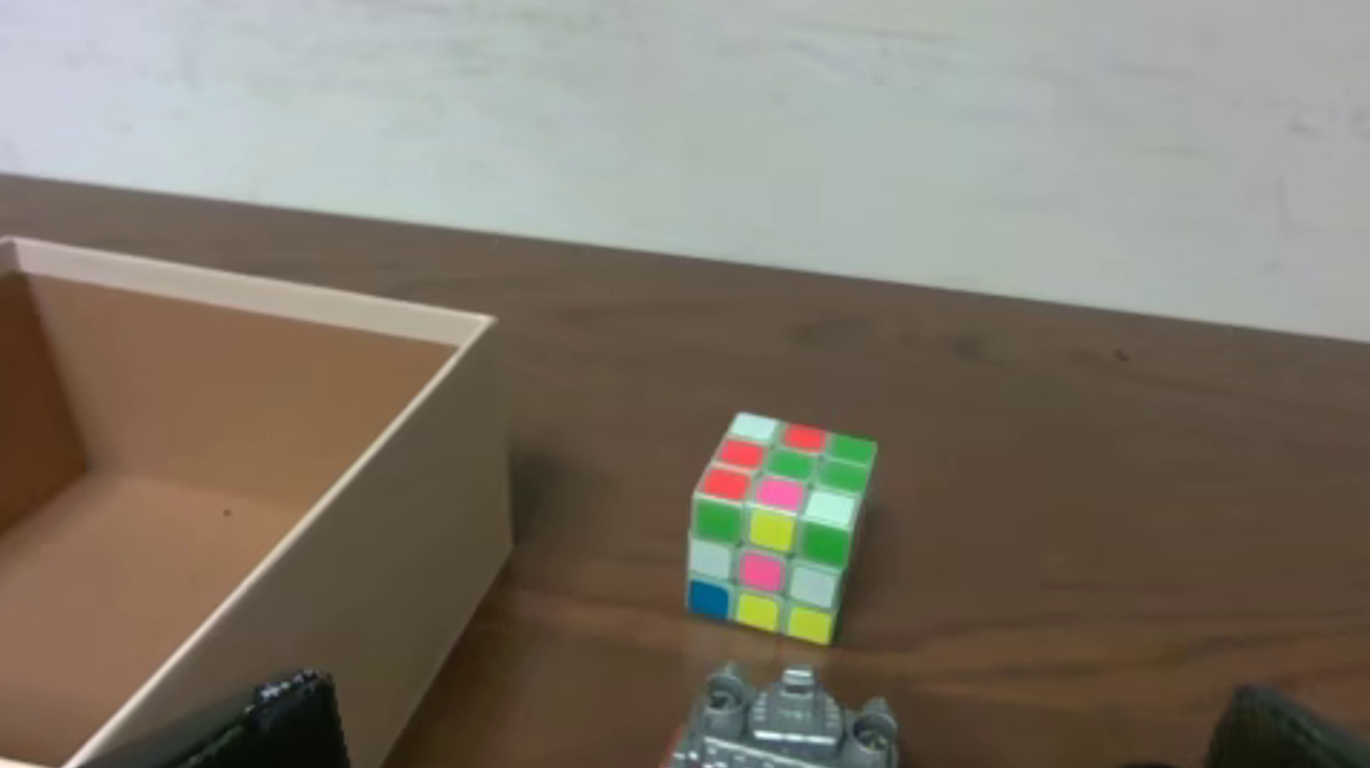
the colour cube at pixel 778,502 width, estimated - 5 centimetres.
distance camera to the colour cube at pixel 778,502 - 31 centimetres.
